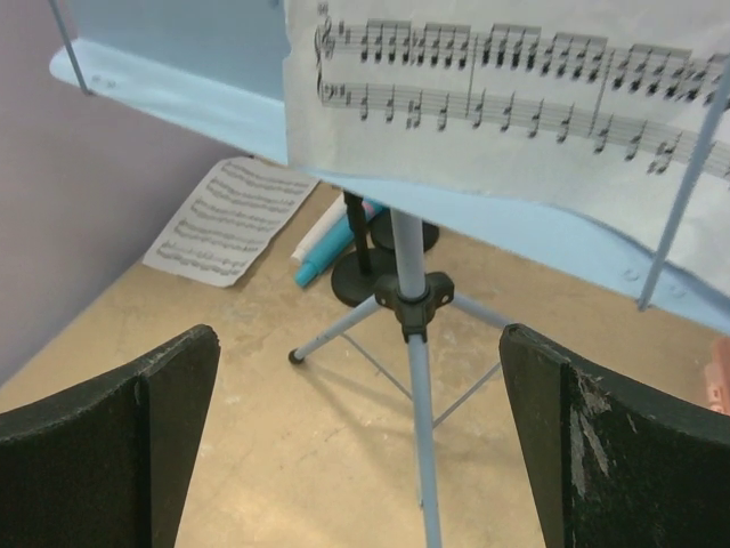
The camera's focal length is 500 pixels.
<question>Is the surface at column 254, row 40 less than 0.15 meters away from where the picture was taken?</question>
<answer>No.</answer>
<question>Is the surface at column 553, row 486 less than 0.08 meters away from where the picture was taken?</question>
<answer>No.</answer>
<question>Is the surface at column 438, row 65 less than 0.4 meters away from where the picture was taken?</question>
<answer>Yes.</answer>
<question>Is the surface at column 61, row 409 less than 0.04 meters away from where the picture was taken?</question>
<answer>No.</answer>
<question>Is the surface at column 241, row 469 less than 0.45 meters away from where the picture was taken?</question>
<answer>No.</answer>
